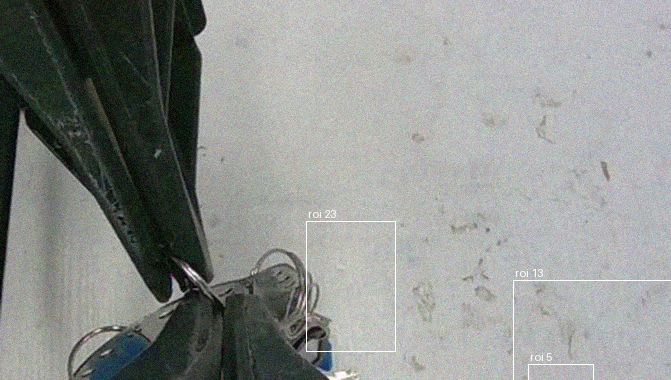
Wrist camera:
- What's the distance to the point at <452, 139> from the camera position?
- 15.5 inches
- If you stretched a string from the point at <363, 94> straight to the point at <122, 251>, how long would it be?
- 6.9 inches
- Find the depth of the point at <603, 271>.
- 14.4 inches
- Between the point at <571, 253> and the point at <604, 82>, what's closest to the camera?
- the point at <571, 253>
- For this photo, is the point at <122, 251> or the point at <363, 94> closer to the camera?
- the point at <122, 251>
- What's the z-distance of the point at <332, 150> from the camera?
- 15.0 inches
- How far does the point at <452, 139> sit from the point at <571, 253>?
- 3.6 inches
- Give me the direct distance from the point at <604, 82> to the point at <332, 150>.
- 7.1 inches
